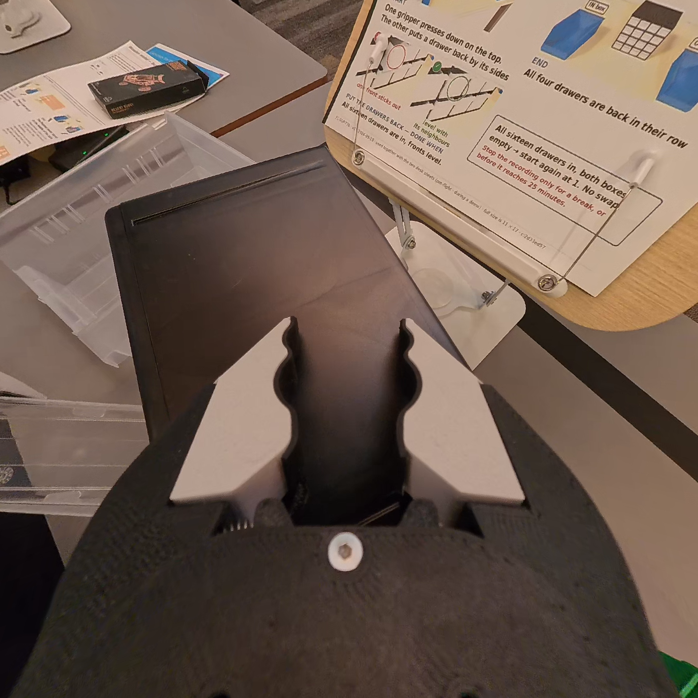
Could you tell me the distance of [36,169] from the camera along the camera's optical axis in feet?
1.680

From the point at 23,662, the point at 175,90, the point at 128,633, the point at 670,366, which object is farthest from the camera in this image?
the point at 175,90

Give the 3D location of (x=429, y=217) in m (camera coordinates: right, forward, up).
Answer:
(0.068, 0.248, 0.111)

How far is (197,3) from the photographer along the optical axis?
71.7 centimetres

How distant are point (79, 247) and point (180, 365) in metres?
0.427

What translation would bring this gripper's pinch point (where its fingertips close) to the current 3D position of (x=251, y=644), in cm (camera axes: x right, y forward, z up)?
(-1.4, -11.3, -5.5)

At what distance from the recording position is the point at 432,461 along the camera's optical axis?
0.226 feet

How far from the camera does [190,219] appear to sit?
189mm

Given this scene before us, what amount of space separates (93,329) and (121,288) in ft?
0.832

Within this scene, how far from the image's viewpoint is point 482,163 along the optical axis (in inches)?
9.06

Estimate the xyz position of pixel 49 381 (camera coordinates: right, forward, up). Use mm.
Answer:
(-383, 375, -41)

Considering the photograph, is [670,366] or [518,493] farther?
[670,366]

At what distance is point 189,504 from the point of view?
60 mm

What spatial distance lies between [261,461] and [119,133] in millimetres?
725

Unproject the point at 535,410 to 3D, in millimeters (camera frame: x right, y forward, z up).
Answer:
(225, 352, -75)

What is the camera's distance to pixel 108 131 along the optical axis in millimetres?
520

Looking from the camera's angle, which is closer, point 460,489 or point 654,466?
point 460,489

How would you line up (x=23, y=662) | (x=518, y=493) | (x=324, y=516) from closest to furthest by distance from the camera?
(x=518, y=493)
(x=324, y=516)
(x=23, y=662)

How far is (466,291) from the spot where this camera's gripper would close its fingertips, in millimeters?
307

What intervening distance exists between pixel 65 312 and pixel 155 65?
0.616m

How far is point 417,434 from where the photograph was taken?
2.97 inches

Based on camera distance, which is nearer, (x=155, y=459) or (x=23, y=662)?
(x=155, y=459)

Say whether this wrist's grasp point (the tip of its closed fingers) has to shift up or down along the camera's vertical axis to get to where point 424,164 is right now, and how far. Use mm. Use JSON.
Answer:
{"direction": "up", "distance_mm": 143}

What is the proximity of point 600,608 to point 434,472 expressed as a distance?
0.031m

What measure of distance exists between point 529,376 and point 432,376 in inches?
13.37

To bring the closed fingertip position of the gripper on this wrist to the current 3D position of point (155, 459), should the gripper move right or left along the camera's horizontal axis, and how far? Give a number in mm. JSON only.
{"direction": "left", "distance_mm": 46}

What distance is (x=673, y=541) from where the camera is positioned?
30.1 centimetres
